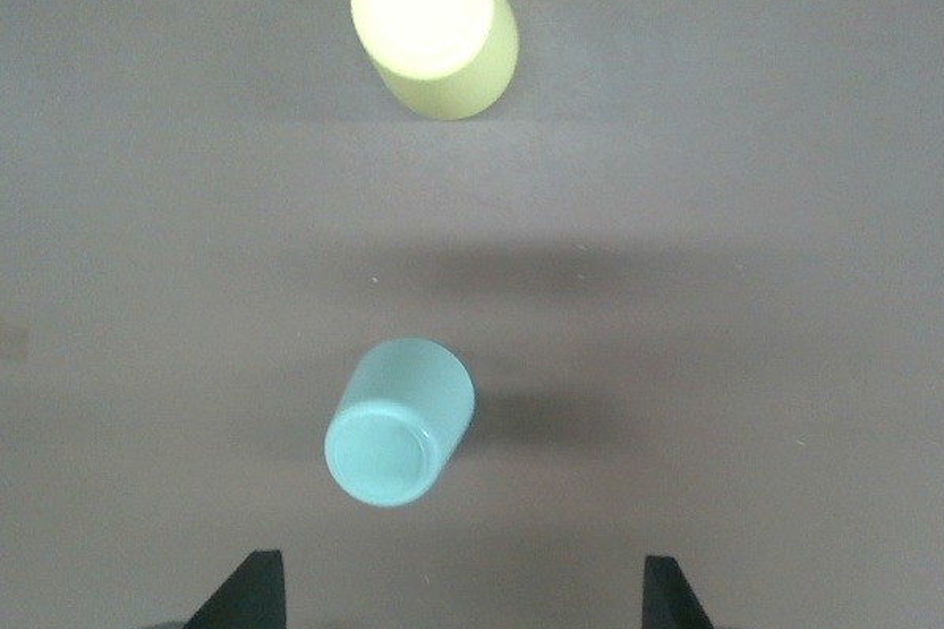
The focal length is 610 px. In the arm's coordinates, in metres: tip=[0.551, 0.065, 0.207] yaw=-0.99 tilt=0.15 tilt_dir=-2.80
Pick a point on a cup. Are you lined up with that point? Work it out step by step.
Cup: pixel (405, 408)
Spot straight below the gripper: (500, 357)
Error right in the picture ≈ -0.041 m
Error up in the picture ≈ -0.001 m
Picture right, in the arm's axes = (cos(yaw), sin(yaw)) = (cos(-0.99), sin(-0.99)) = (0.549, -0.836)
Picture up, in the arm's axes = (-sin(yaw), cos(yaw)) = (0.836, 0.549)
Move = error right · picture right + error up · picture up = -0.041 · (0.549, -0.836) + (-0.001) · (0.836, 0.549) = (-0.023, 0.034) m
Goal = tip + move = (0.551, 0.065) + (-0.023, 0.034) = (0.528, 0.099) m
Length of the move = √((-0.023)² + 0.034²) = 0.041 m
Lined up (within 0.02 m)? 0.041 ≥ 0.02, so no
